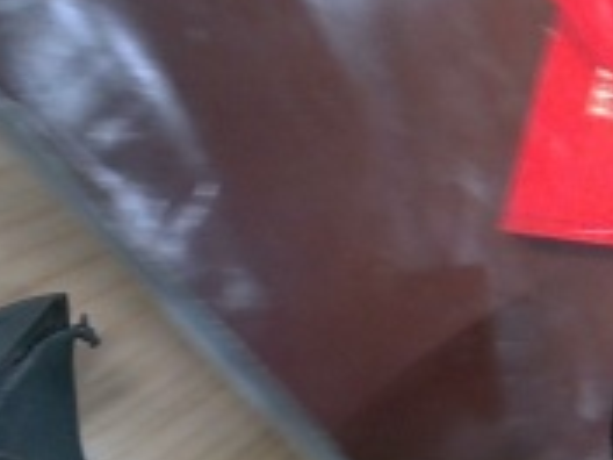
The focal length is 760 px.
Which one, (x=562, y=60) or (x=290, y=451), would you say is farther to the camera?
(x=562, y=60)

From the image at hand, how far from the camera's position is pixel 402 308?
0.380ft

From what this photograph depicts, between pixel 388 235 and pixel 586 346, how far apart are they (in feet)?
0.13

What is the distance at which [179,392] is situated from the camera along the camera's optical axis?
0.11m

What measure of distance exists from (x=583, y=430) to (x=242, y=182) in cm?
6.6

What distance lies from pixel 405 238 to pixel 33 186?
0.06 m

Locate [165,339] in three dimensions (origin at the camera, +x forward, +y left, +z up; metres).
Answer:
(0.105, 0.020, -0.016)

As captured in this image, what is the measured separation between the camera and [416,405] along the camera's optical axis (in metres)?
0.11

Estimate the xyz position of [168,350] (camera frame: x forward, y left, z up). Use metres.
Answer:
(0.107, 0.020, -0.017)

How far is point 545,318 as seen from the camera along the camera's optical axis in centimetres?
12.7

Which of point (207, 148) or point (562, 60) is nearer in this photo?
point (207, 148)

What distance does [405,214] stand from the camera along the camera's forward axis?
0.413 ft

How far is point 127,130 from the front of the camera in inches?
4.28

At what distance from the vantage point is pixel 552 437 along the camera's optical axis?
0.12 m

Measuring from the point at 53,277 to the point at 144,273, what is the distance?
2.0 centimetres

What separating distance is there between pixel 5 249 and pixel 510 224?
0.08 metres

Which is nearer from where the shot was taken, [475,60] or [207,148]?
[207,148]

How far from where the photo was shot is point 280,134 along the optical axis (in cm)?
12.2

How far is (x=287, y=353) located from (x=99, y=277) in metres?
0.03

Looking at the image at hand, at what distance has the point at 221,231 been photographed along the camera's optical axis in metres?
0.11

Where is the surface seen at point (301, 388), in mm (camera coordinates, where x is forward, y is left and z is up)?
(104, 1, -22)
